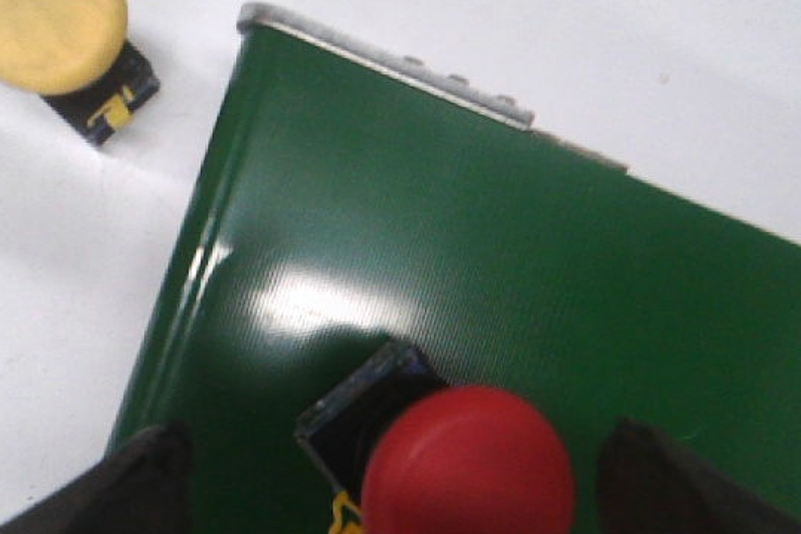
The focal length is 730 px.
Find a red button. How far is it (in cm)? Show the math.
Position in the image: (468, 479)
Opposite edges: (363, 519), (572, 484)
Size in pixels = sqrt((572 - 363)**2 + (519 - 484)**2) = 212 px
Physical size ~ 4.0 cm
Depth = focal length * physical size / size in pixels = 730 * 4.0 / 212 = 13.8 cm
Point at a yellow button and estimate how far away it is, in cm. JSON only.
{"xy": [46, 37], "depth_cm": 17.2}
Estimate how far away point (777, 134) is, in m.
0.304
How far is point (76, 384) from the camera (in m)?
0.247
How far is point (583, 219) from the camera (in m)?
0.208
